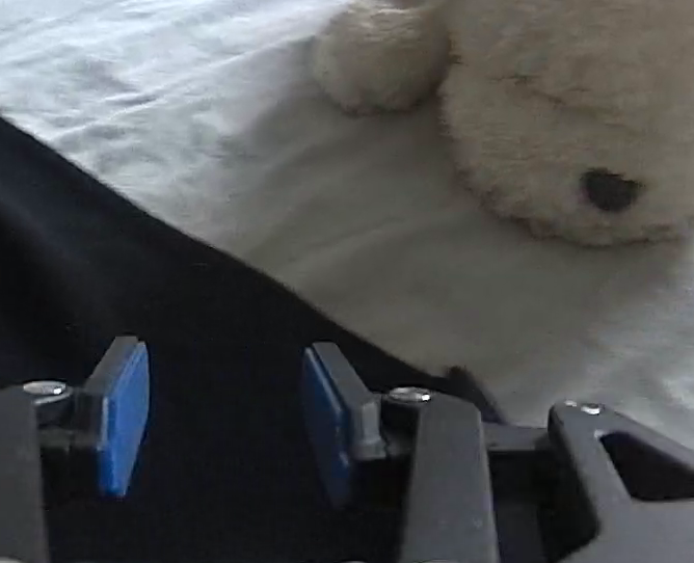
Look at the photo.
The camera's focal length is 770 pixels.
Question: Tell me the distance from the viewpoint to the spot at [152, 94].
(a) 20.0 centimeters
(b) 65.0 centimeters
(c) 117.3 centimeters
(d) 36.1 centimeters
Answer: d

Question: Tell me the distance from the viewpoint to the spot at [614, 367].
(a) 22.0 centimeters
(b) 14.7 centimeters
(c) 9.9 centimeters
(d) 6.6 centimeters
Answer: a

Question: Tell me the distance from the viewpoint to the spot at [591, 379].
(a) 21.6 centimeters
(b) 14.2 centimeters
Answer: a

